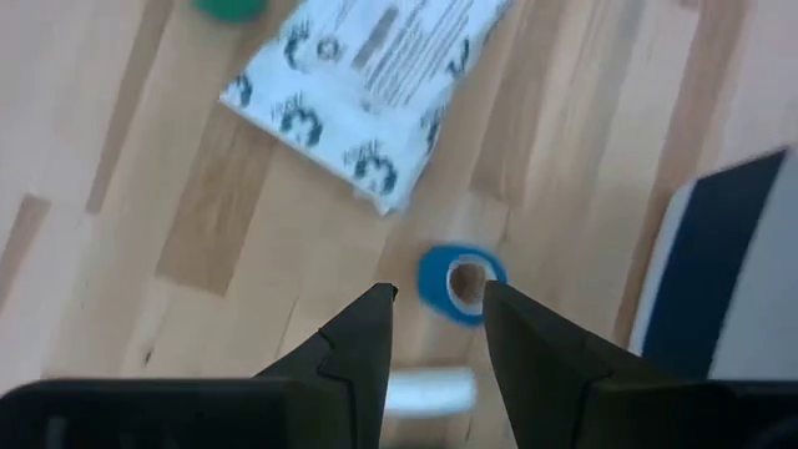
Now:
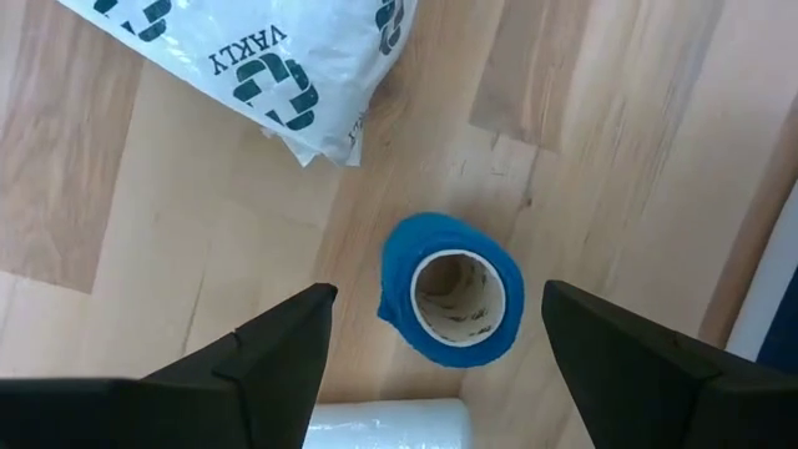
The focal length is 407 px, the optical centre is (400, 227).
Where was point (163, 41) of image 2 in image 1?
[317, 148]
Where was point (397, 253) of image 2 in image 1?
[434, 264]
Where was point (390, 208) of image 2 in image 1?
[421, 242]
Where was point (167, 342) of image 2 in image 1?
[273, 330]
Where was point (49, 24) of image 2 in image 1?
[220, 129]
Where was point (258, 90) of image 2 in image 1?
[366, 174]
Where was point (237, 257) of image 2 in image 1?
[324, 273]
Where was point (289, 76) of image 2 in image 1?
[384, 167]
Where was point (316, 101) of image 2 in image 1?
[395, 180]
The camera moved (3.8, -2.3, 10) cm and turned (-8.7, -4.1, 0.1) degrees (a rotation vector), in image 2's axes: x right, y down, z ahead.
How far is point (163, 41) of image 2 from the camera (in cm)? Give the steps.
Same point in image 1: (317, 148)
Lens distortion: small
Corrected for the turn = (317, 148) rotated by (8.7, 4.1, -0.1) degrees = (344, 83)
Shift in x = 344 − 163 = 181 px
Pixels from centre = 344 − 400 = -56 px
Depth = (focal length × move right − pixels from centre × move ahead) / shift = (407 × 3.8 − (-56) × 10) / 181 = (1546.6 − (-560)) / 181 = 2106.6 / 181 = 11.6 cm
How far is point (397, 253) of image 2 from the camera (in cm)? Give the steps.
Same point in image 1: (434, 264)
Lens distortion: small
Corrected for the turn = (434, 264) rotated by (8.7, 4.1, -0.1) degrees = (464, 202)
Shift in x = 464 − 397 = 67 px
Pixels from centre = 464 − 400 = 64 px
Depth = (focal length × move right − pixels from centre × move ahead) / shift = (407 × 3.8 − 64 × 10) / 67 = (1546.6 − 640) / 67 = 906.6 / 67 = 13.5 cm
